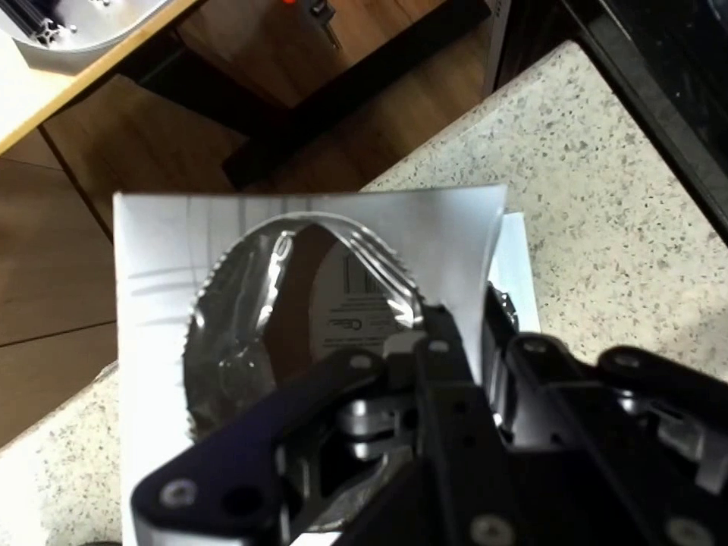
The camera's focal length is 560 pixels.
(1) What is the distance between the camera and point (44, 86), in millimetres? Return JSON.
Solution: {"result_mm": 517}
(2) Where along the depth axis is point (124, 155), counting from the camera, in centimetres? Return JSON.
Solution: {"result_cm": 138.3}
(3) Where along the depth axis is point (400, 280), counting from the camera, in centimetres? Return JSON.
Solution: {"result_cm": 17.6}
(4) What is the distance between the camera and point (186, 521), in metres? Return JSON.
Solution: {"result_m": 0.079}
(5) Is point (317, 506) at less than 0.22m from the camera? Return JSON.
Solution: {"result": true}
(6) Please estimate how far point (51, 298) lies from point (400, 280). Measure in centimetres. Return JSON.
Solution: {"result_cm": 103.3}
